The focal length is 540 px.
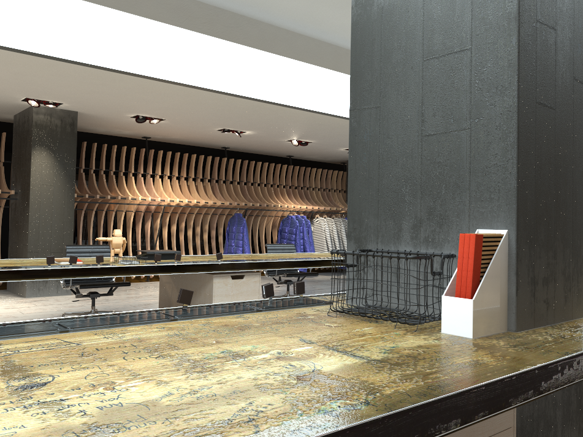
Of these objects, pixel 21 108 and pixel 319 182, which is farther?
pixel 319 182

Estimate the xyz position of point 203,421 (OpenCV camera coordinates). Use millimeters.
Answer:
(-170, 392, 1057)

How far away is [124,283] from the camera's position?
5649 millimetres

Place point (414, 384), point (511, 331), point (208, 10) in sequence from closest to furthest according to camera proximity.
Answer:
1. point (414, 384)
2. point (511, 331)
3. point (208, 10)

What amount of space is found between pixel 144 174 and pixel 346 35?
13537mm

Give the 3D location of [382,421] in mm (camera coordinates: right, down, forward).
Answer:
(182, 406, 1092)

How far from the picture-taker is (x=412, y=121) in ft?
7.95

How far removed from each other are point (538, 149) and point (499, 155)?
187 millimetres

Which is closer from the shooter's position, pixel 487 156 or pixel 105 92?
pixel 487 156

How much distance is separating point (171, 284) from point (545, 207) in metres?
4.43

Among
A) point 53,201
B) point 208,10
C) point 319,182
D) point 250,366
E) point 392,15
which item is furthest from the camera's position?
point 319,182

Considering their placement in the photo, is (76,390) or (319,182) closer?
(76,390)

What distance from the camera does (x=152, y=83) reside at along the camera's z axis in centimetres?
647

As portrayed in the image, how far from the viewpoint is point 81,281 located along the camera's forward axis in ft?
19.1

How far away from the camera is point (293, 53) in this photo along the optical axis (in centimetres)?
458

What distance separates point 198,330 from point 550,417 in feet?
4.82

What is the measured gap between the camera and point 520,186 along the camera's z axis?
81.1 inches

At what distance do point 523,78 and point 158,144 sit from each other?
438 inches

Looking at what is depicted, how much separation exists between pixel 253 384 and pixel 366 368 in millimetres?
343

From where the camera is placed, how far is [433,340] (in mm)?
1863

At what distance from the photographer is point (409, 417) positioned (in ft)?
3.76

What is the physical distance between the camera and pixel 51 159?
800 cm

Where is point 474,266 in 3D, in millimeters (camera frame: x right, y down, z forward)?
(655, 171, 1943)
